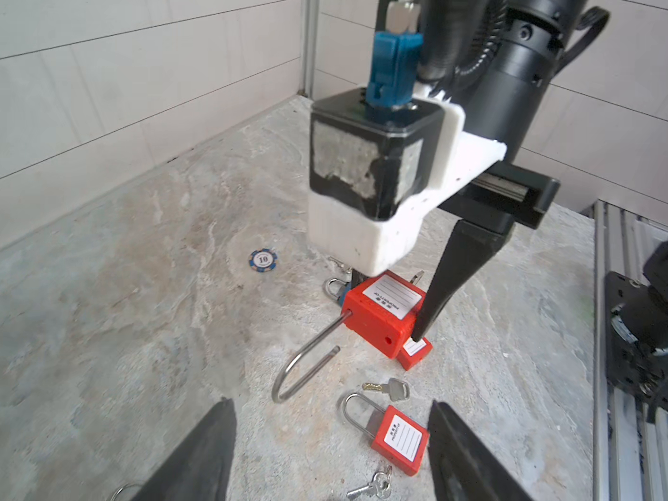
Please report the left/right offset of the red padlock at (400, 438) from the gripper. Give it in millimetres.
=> 72 to the right
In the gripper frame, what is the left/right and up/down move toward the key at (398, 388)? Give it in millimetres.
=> 81 to the right, then 222 down
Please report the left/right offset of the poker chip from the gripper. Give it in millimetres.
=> 89 to the left
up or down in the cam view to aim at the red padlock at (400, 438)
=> down
